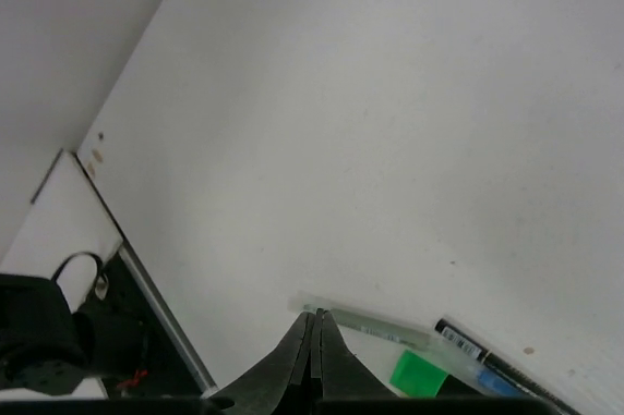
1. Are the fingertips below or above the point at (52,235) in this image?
Below.
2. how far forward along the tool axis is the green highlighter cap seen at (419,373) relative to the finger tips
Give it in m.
0.041
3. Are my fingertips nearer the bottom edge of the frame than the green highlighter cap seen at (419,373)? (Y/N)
N.
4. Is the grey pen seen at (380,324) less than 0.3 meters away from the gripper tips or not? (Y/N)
Y.
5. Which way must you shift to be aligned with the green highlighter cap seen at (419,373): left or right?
right
